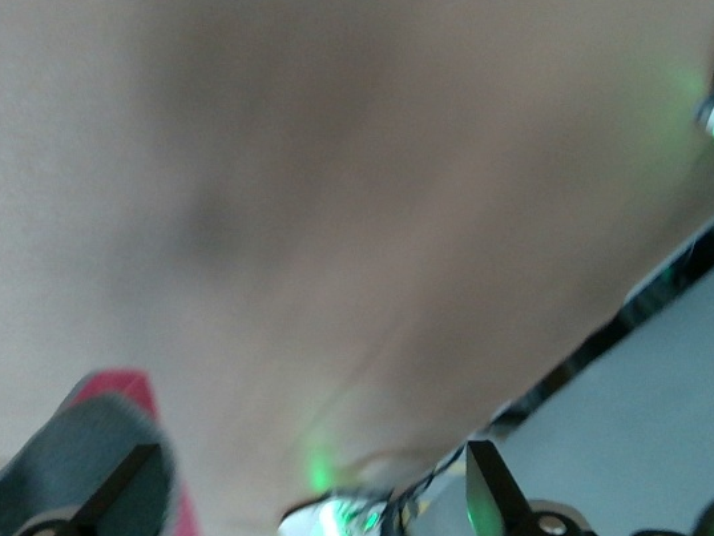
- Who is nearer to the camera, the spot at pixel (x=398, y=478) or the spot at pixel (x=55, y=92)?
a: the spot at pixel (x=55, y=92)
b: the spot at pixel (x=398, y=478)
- a
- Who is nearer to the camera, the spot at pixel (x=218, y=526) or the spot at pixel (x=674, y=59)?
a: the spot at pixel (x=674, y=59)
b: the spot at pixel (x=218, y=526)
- a
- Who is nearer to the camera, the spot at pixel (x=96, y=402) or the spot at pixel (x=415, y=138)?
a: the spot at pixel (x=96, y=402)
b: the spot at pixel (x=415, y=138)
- a
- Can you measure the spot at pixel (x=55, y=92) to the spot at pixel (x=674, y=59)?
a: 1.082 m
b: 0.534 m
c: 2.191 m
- b
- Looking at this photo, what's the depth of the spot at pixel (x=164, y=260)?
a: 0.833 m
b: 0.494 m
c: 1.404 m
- b
